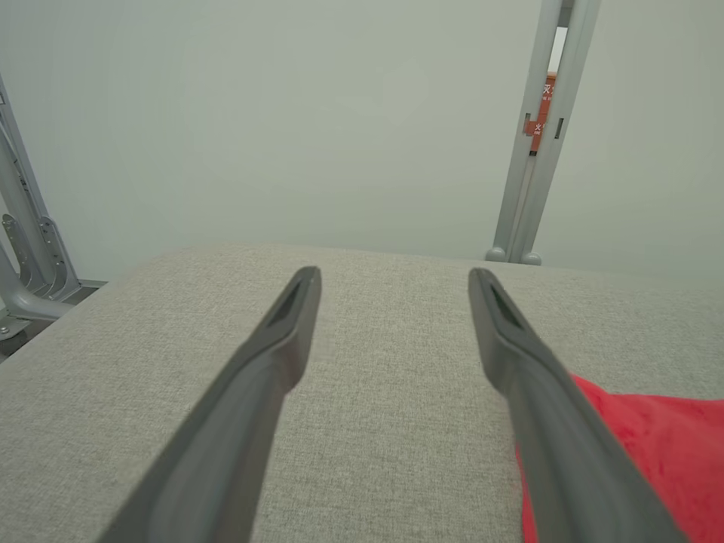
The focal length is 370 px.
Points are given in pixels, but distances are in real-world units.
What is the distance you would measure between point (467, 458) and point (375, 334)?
0.119 meters

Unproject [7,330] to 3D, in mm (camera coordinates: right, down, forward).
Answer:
(-729, 122, 767)

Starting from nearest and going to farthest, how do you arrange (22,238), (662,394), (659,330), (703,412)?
1. (703,412)
2. (662,394)
3. (659,330)
4. (22,238)

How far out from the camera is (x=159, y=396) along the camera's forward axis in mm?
259

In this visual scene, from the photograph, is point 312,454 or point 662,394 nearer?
point 312,454

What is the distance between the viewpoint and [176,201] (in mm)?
783

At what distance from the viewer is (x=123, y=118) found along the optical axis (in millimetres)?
704

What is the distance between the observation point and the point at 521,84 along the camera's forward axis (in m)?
0.585

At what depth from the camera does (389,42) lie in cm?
58.2

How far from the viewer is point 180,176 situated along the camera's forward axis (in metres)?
0.753

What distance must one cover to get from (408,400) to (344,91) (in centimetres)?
55.6

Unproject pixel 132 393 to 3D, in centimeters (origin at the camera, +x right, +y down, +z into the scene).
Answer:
(-15.9, 8.4, 26.1)

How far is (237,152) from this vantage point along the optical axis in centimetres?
71.1

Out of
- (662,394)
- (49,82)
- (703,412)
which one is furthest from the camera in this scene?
(49,82)

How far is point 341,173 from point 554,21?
0.430m

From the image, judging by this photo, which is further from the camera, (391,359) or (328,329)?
(328,329)

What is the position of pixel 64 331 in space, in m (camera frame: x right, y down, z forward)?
(-0.262, 0.053, 0.332)

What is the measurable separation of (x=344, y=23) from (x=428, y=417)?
1.982ft

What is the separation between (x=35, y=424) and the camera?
0.797ft

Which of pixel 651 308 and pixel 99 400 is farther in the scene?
pixel 651 308

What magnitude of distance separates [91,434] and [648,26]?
31.98 inches

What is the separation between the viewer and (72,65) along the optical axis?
66.5cm

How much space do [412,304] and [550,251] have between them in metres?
0.505
